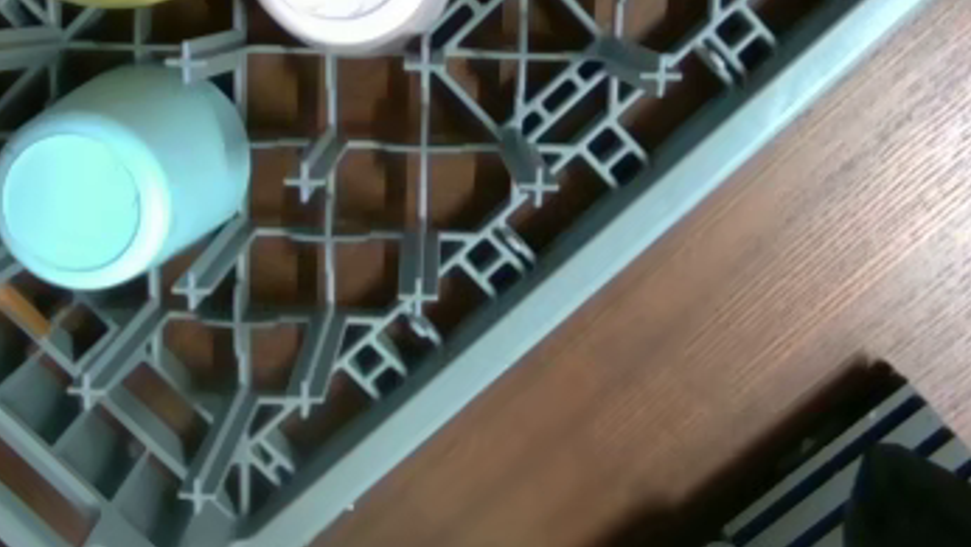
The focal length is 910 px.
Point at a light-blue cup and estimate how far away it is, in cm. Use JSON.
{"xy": [119, 178], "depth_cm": 27.8}
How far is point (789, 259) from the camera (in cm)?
38.8
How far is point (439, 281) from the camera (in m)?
0.366
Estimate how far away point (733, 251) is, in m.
0.389
